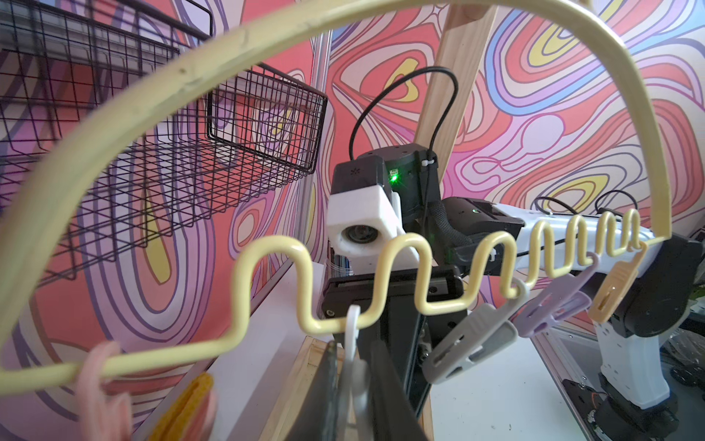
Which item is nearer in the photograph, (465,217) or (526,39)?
(465,217)

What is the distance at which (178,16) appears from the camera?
0.948 feet

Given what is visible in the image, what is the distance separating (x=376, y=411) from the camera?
66 millimetres

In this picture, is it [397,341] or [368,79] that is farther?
[368,79]

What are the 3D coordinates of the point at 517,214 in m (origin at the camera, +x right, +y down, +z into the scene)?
(0.170, -0.002, 0.255)

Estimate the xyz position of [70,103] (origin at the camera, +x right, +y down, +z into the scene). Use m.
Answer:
(-0.249, -0.093, 0.215)

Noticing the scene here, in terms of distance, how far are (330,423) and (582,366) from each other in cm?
85.7

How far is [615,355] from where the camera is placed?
0.384 m

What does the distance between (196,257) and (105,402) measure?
394 millimetres

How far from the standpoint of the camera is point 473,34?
0.804ft

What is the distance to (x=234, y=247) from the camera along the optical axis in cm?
49.9

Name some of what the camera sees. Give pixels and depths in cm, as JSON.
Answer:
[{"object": "white clip", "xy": [352, 339], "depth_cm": 8.5}]

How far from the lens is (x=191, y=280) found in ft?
1.330

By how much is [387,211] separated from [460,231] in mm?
136

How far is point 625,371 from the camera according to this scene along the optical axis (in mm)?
383

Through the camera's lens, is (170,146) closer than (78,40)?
No

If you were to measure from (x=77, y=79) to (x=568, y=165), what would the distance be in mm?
862

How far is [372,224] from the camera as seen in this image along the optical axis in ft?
0.437
